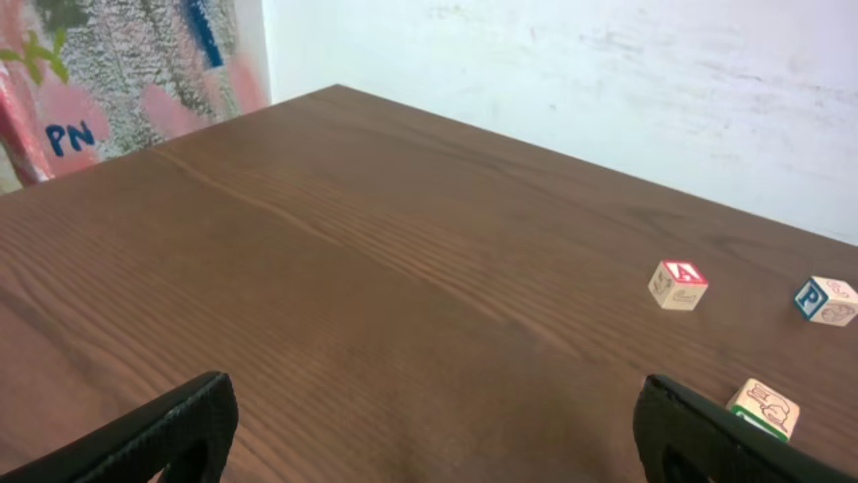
**Question:** from the fingertips, is the block at x=826, y=297 under 36 in away
Answer yes or no.
**Answer:** yes

**Question:** In the wrist camera image, what side-to-side and up-down translation aligns the tool tip with the cube at x=758, y=404 in inches? Just the number. Use signs: + is right and down.
**Answer:** [7.9, 5.2]

**Question:** How far does the arm still need to advance before the fingertips are even with the cube at x=758, y=404 in inches? Just the number.
**Answer:** 4.9

